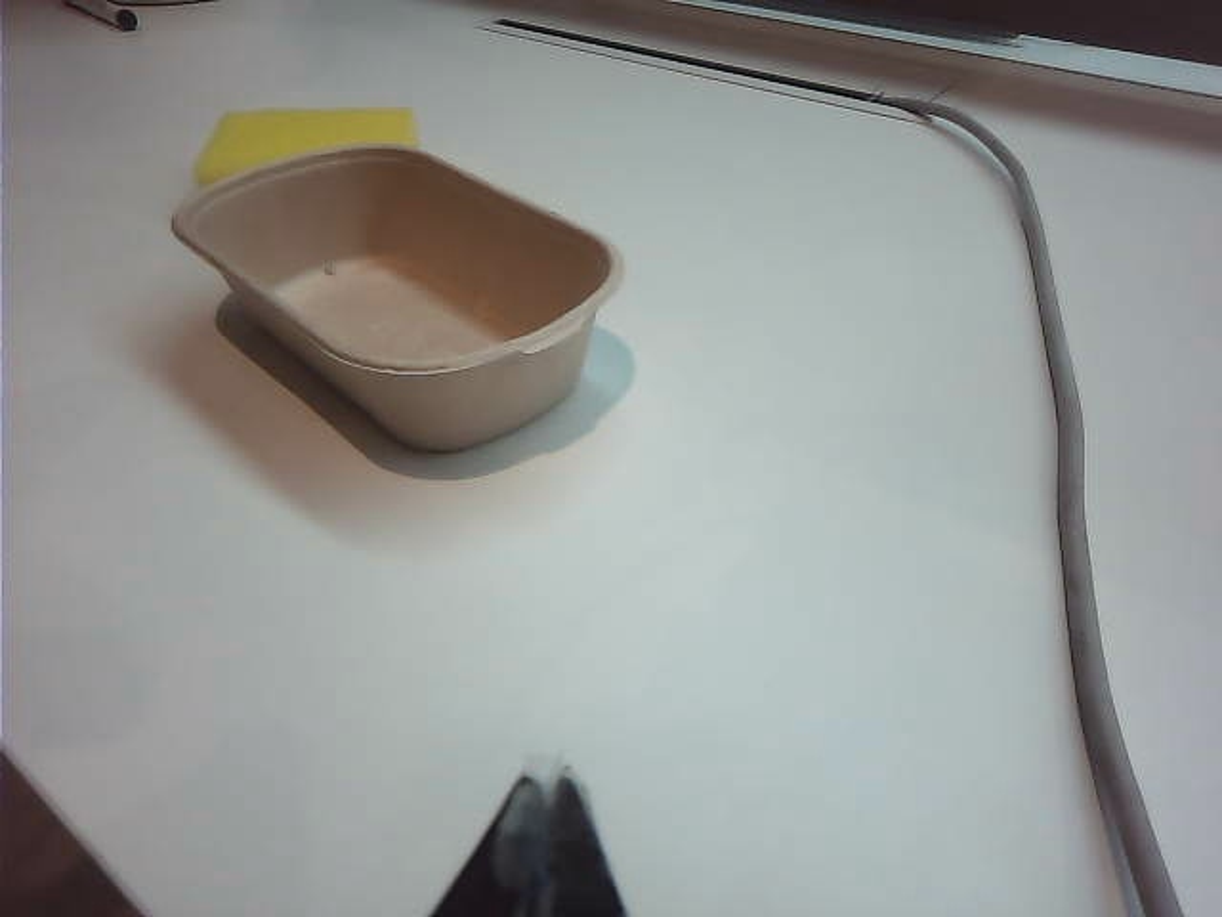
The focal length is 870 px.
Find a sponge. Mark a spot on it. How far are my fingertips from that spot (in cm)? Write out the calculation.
Where the fingertips would meet: at (540, 794), depth ≈ 9.6 cm
Sponge: at (249, 138), depth ≈ 45.1 cm
Forward = object depth − fingertip depth = 45.1 − 9.6 = 35.5 cm
Right of the fingertips ≈ -18.4 cm
Down from the fingertips ≈ -20.1 cm
Distance = √(forward² + right² + down²) = √(35.5² + (-18.4)² + (-20.1)²) = 44.8 cm
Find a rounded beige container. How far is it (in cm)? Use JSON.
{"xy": [430, 291], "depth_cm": 39.0}
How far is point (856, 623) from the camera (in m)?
0.247
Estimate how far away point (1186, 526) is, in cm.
27.4
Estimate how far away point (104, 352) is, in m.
0.357
